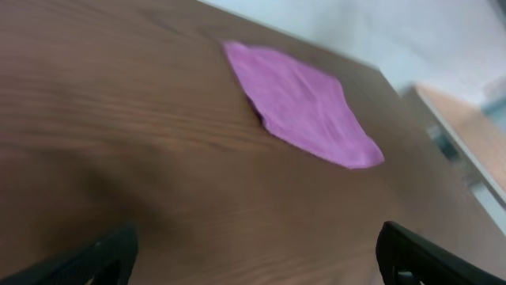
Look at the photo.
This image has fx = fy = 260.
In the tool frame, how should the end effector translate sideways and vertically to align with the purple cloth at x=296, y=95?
The alignment correction needed for the purple cloth at x=296, y=95 in the tool frame is 0.078 metres right and 0.063 metres down.
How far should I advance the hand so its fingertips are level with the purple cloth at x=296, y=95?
Along where the gripper points, the separation between its tips and the purple cloth is 0.411 metres.
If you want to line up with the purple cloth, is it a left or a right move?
In the photo, the purple cloth is found to the right of the gripper.
